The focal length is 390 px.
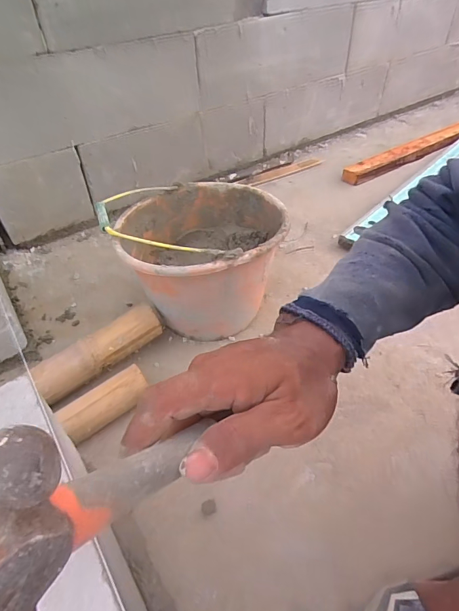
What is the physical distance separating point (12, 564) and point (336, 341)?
8.34 inches

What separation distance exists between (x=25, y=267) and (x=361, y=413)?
85.0 cm

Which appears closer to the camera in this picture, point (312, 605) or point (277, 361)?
point (277, 361)

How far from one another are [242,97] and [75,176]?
58.2 cm

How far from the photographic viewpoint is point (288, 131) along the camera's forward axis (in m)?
1.404

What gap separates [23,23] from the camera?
767mm

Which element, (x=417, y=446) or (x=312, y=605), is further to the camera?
(x=417, y=446)

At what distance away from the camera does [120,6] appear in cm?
87.6

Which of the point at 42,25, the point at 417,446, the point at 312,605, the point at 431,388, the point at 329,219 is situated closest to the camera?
the point at 312,605

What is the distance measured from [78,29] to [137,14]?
0.511 feet

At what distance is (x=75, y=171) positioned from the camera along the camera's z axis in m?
0.990

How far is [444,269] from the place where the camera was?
1.021 feet

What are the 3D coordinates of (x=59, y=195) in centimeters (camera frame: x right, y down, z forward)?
(-44.1, -28.7, 99.1)

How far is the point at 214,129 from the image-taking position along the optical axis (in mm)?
1197

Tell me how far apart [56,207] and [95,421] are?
0.640 meters

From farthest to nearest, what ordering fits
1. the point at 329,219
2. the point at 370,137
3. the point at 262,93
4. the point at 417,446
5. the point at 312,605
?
the point at 370,137 → the point at 262,93 → the point at 329,219 → the point at 417,446 → the point at 312,605

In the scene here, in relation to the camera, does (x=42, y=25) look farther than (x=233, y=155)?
No

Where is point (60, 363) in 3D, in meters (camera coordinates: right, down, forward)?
(-0.277, 0.095, 0.642)

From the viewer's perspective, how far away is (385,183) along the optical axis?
126.5 centimetres

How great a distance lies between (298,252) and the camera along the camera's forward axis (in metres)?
0.987

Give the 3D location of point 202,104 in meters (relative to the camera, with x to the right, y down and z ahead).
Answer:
(-0.078, -0.589, 1.117)

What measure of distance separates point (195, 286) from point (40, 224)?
58.7 centimetres

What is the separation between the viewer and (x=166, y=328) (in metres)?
0.789
